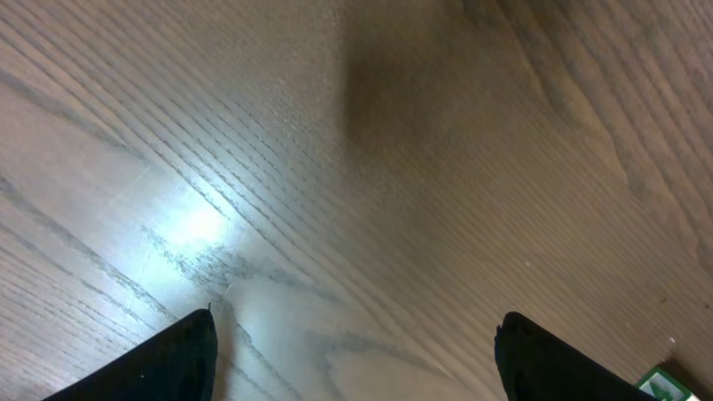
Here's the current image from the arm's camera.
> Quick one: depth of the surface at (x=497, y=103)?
22.6 centimeters
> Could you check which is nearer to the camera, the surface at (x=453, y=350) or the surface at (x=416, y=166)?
the surface at (x=416, y=166)
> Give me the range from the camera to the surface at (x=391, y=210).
23.5 centimeters
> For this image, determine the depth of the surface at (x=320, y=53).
20.8 centimeters
